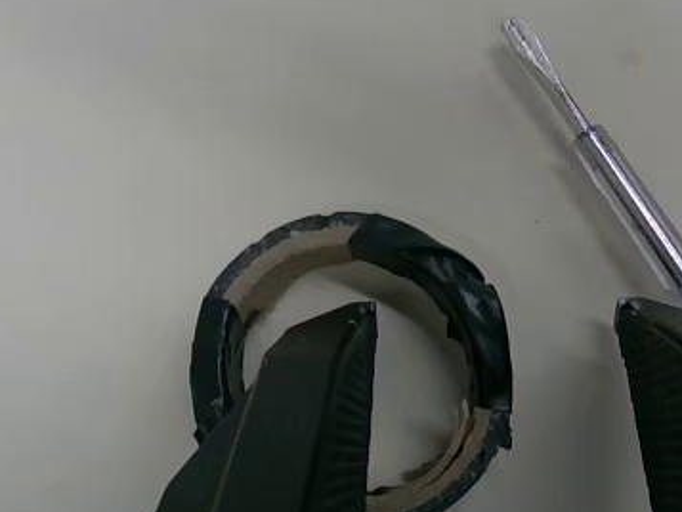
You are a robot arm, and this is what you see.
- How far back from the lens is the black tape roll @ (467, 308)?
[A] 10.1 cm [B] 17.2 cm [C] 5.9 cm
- A
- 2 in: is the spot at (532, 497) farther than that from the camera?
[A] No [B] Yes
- B
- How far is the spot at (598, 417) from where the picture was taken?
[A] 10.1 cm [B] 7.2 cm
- A
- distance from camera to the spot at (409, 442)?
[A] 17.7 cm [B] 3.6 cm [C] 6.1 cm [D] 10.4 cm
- D
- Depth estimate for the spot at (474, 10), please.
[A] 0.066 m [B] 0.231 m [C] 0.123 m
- C
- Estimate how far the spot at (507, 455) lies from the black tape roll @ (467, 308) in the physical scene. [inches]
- 0.8 in.
